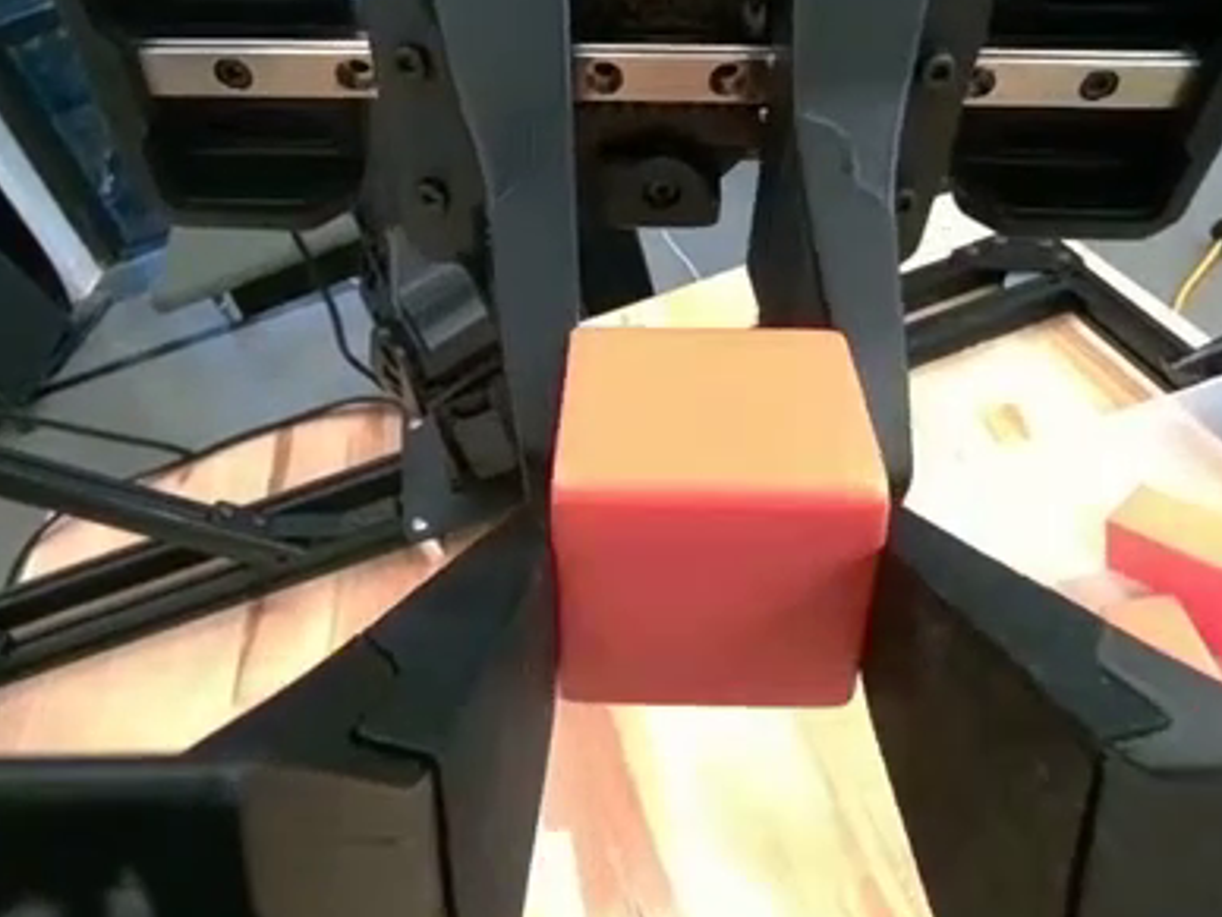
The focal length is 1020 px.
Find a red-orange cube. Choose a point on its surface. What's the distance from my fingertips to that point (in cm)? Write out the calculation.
Where the fingertips would meet: pixel (713, 543), depth: about 10.9 cm
Red-orange cube: pixel (716, 458), depth: about 9.4 cm
Ahead = object depth - fingertip depth = 9.4 - 10.9 = -1.5 cm
Right of the fingertips: about -0.1 cm
Down from the fingertips: about -1.0 cm
Total distance = sqrt(ahead^2 + right^2 + down^2) = sqrt((-1.5)^2 + (-0.1)^2 + (-1.0)^2) = 1.8 cm
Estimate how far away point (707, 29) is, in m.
0.161
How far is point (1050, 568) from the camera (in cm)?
48.4
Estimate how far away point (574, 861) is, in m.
0.429
